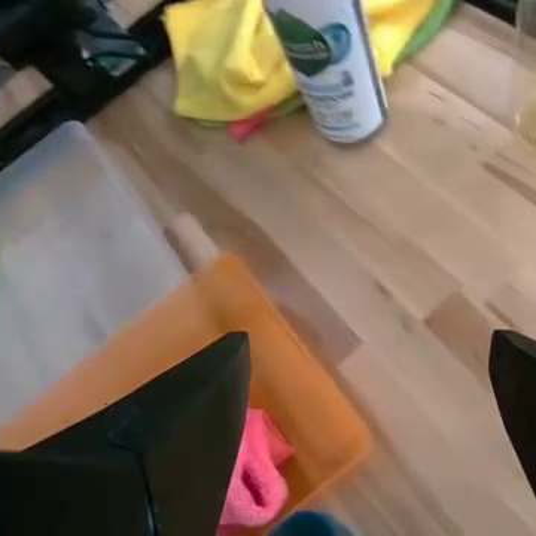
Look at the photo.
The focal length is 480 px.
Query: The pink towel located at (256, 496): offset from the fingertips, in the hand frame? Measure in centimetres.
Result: 5.6 centimeters left, then 17.8 centimeters down, then 13.2 centimeters forward
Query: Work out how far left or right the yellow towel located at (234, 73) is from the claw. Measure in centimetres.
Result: 10.4 centimeters left
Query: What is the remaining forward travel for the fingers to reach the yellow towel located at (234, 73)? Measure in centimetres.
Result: Approximately 40.6 centimeters
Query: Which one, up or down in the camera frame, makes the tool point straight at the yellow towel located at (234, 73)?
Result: Up
